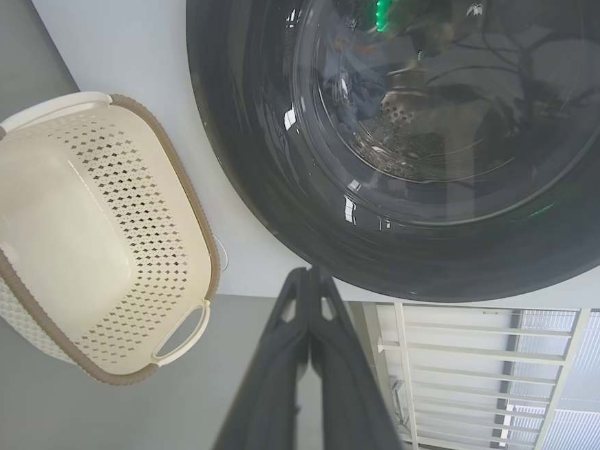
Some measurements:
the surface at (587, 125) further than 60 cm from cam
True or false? False
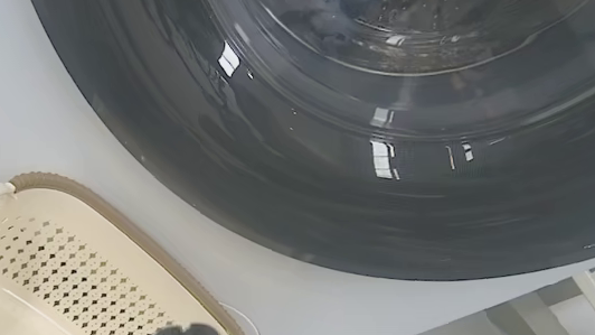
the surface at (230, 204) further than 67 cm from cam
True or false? False
